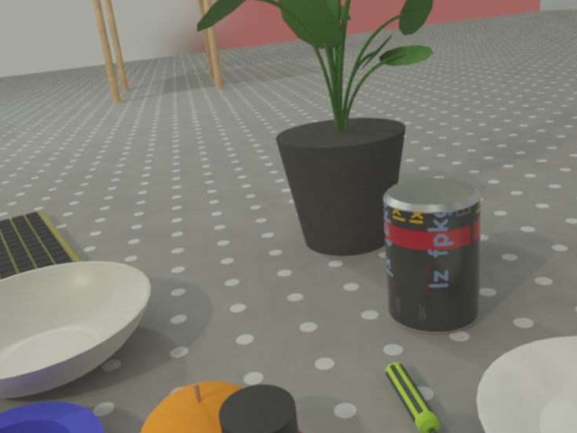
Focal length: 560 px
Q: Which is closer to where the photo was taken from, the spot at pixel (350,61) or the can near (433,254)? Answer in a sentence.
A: Of the can near (433,254) and the spot at pixel (350,61), the one nearer the lens is the can near (433,254).
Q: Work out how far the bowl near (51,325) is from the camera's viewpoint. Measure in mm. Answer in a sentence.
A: As far as I can tell, the bowl near (51,325) is 511 millimeters from the camera.
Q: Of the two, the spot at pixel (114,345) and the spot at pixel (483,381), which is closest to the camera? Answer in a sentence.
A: Of the spot at pixel (114,345) and the spot at pixel (483,381), the shallower in depth is the spot at pixel (483,381).
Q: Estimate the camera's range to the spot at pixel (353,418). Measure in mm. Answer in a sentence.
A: From where the picture was taken, the spot at pixel (353,418) is about 365 millimeters away.
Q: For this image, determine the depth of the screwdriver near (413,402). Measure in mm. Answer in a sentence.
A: The screwdriver near (413,402) has a depth from the camera of 353 millimeters.
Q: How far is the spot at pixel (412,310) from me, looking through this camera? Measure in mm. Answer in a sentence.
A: The range from the camera to the spot at pixel (412,310) is 440 millimeters.
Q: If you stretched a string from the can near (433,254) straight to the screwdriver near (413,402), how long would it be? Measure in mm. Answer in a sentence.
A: The vector from the can near (433,254) to the screwdriver near (413,402) has a length of 113 millimeters.
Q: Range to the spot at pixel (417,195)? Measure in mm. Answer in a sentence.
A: The camera is separated from the spot at pixel (417,195) by 428 millimeters.
